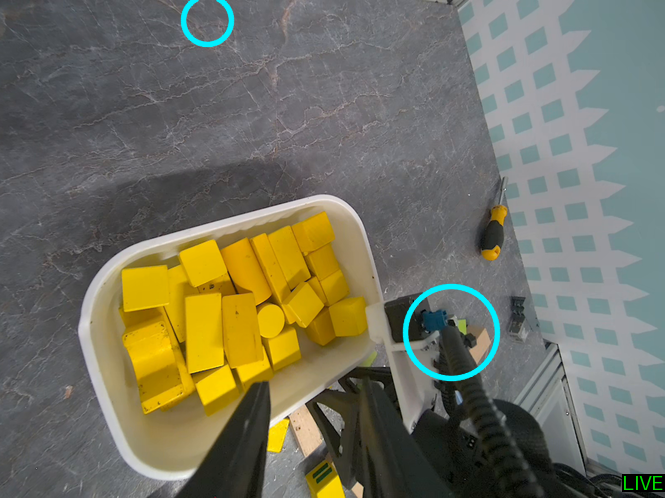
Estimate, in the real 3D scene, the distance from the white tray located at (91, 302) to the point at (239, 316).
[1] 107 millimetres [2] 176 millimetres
1
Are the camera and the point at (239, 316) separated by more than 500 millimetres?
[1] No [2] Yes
1
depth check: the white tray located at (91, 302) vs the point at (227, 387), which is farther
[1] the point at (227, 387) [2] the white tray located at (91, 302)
1
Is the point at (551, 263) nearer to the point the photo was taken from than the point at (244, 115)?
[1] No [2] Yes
1
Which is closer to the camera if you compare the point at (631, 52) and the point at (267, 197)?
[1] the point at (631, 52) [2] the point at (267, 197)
2
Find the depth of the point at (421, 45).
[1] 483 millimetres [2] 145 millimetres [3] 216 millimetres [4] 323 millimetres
1
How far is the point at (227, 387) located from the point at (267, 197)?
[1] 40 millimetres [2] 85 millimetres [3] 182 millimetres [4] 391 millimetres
3
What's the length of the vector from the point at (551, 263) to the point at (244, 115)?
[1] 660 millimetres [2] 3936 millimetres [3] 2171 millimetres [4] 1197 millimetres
1
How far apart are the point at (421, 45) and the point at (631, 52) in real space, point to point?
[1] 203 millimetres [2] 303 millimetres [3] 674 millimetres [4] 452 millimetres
2
